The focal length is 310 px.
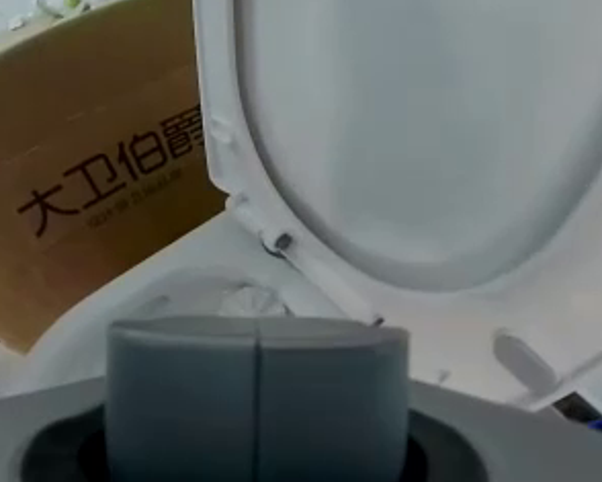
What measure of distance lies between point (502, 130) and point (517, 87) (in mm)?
20

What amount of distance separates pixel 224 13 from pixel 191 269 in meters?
0.275

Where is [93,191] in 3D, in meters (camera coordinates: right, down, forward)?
(-0.332, -0.075, 0.421)

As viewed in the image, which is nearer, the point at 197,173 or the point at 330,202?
the point at 330,202

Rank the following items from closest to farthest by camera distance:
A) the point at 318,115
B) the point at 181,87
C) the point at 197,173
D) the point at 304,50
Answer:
1. the point at 304,50
2. the point at 318,115
3. the point at 181,87
4. the point at 197,173

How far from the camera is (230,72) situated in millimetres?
227

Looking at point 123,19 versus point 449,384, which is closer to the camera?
point 449,384

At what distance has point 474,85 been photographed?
12.5 centimetres

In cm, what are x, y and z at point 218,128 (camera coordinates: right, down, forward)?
(-8.2, -11.4, 29.0)

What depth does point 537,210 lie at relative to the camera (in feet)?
0.418

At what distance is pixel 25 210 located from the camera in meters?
0.353

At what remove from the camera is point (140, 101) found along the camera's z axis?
39.7 centimetres

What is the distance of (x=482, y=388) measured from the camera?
0.636 feet

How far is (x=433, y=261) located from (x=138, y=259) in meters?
0.542

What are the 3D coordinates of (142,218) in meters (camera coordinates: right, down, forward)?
(-0.289, -0.038, 0.515)

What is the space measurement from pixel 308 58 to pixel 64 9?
0.567 meters

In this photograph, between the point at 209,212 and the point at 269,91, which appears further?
the point at 209,212

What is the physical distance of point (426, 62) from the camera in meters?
0.136

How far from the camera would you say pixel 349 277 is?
28.4cm

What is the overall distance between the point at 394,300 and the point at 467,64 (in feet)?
0.546

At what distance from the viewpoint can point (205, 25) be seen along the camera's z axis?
0.223 m

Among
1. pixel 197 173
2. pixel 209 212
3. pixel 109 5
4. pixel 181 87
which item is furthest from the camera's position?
pixel 209 212

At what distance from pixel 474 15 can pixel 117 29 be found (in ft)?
1.369
